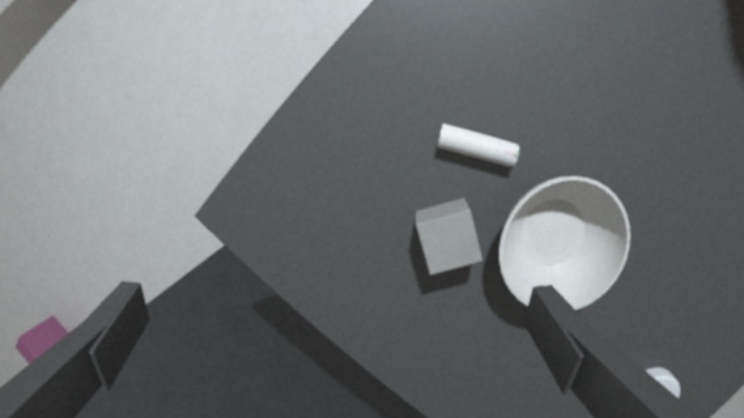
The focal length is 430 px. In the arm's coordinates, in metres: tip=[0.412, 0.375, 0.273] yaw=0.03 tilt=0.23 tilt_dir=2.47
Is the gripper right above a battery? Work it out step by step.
Battery: at (477, 145)
Where the gripper would land: (395, 160)
Gap right in the image ≈ 0.071 m
Gap up in the image ≈ 0.018 m
Image right, in the arm's axes = (cos(yaw), sin(yaw)) = (cos(0.03), sin(0.03)) = (1.000, 0.030)
Image up, in the arm's axes = (-sin(yaw), cos(yaw)) = (-0.030, 1.000)
Move = gap right × image right + gap up × image up = 0.071 × (1.000, 0.030) + 0.018 × (-0.030, 1.000) = (0.070, 0.020) m
New position = tip + move = (0.412, 0.375) + (0.070, 0.020) = (0.482, 0.395) m
Length of the move = √(0.070² + 0.020²) = 0.073 m
Lined up (within 0.02 m)? 0.073 ≥ 0.02, so no
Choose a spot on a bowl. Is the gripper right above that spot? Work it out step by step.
Bowl: at (565, 241)
Where the gripper would land: (395, 160)
Gap right in the image ≈ 0.167 m
Gap up in the image ≈ -0.069 m
Image right, in the arm's axes = (cos(yaw), sin(yaw)) = (cos(0.03), sin(0.03)) = (1.000, 0.030)
Image up, in the arm's axes = (-sin(yaw), cos(yaw)) = (-0.030, 1.000)
Move = gap right × image right + gap up × image up = 0.167 × (1.000, 0.030) + (-0.069) × (-0.030, 1.000) = (0.169, -0.064) m
New position = tip + move = (0.412, 0.375) + (0.169, -0.064) = (0.581, 0.311) m
Length of the move = √(0.169² + (-0.064)²) = 0.181 m
Lined up (within 0.02 m)? 0.181 ≥ 0.02, so no
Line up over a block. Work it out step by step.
Block: at (447, 235)
Where the gripper would land: (395, 160)
Gap right in the image ≈ 0.047 m
Gap up in the image ≈ -0.054 m
Image right, in the arm's axes = (cos(yaw), sin(yaw)) = (cos(0.03), sin(0.03)) = (1.000, 0.030)
Image up, in the arm's axes = (-sin(yaw), cos(yaw)) = (-0.030, 1.000)
Move = gap right × image right + gap up × image up = 0.047 × (1.000, 0.030) + (-0.054) × (-0.030, 1.000) = (0.049, -0.053) m
New position = tip + move = (0.412, 0.375) + (0.049, -0.053) = (0.461, 0.322) m
Length of the move = √(0.049² + (-0.053)²) = 0.072 m
Lined up before the move (within 0.02 m)? 0.072 ≥ 0.02, so no
